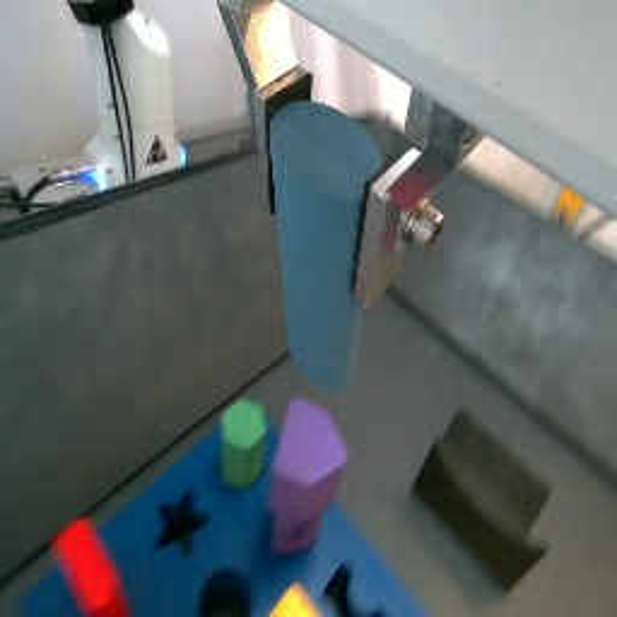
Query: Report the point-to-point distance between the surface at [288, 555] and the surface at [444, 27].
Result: 330 mm
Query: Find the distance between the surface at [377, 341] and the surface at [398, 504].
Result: 206 mm
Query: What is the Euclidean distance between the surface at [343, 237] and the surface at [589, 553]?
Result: 497 mm
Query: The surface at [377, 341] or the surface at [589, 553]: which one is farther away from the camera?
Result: the surface at [377, 341]
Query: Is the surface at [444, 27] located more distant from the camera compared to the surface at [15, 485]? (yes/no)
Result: no
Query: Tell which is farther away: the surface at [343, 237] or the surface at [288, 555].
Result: the surface at [288, 555]
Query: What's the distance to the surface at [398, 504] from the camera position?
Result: 429 mm
